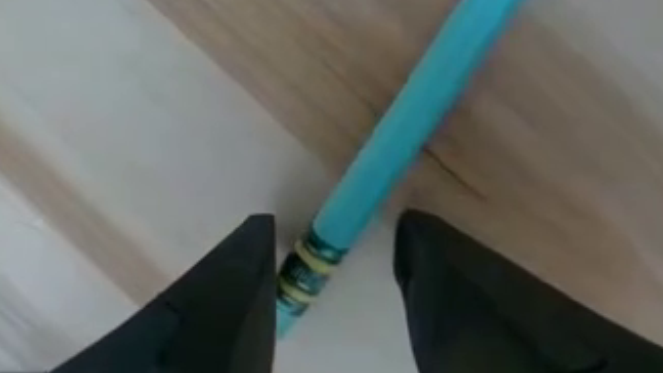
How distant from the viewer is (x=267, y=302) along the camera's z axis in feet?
0.27

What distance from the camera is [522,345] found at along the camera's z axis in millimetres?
67

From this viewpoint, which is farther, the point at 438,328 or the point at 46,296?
the point at 46,296

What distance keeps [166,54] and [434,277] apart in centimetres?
5.2

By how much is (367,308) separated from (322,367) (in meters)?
0.01

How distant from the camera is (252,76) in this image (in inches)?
4.03

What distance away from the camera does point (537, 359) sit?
0.07 metres

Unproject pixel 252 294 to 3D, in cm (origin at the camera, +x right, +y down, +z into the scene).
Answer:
(-0.9, 1.2, 7.7)

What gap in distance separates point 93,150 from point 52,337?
0.04m

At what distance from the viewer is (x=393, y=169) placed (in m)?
0.10

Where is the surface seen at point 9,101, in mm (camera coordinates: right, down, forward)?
(-54, -14, 106)

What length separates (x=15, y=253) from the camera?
0.375 feet

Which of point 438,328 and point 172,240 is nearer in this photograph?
point 438,328

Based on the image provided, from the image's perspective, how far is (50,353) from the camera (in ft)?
0.39

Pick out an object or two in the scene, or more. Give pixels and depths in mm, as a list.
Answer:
- teal pen (481, 3): 93 mm

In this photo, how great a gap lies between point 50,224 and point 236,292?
0.170 feet

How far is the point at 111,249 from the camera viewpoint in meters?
0.11
